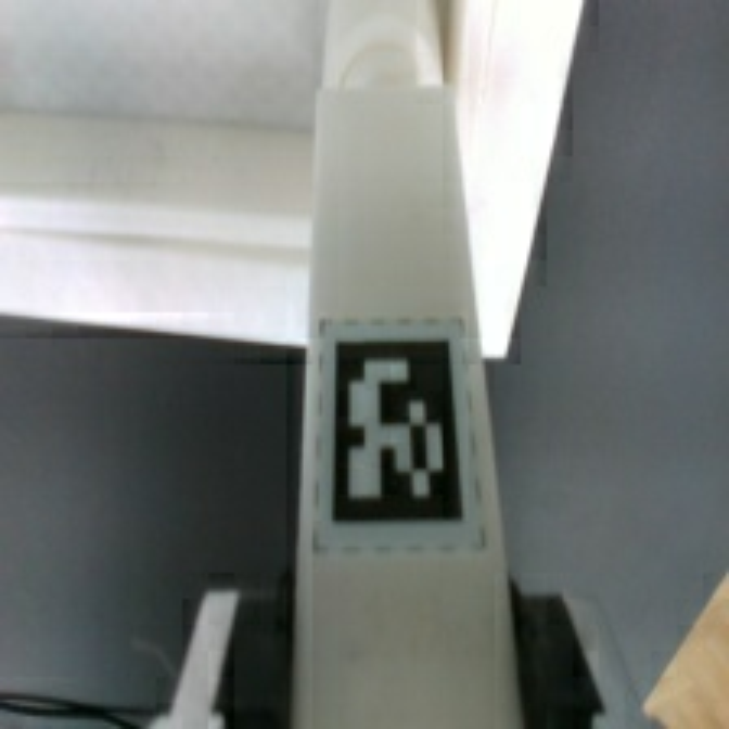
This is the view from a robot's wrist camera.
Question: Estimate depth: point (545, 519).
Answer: ~0.262 m

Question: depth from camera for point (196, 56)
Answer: ~0.161 m

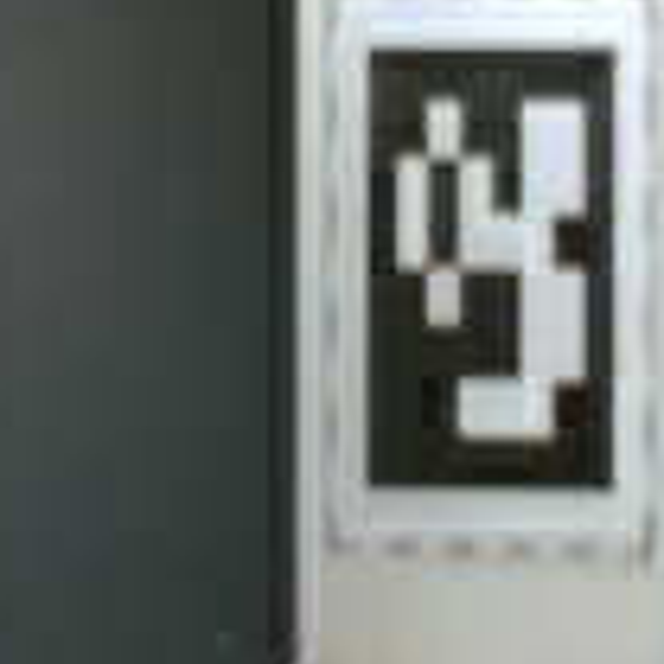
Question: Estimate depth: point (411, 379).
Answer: ~0.079 m

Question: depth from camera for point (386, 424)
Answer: ~0.079 m

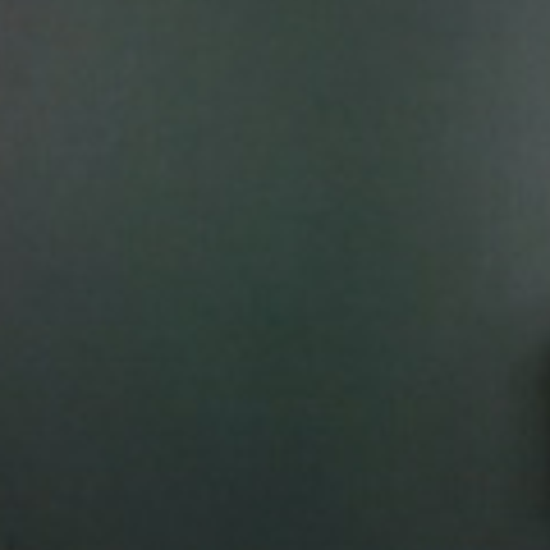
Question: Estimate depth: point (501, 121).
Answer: ~0.188 m

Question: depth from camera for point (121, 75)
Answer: ~0.178 m

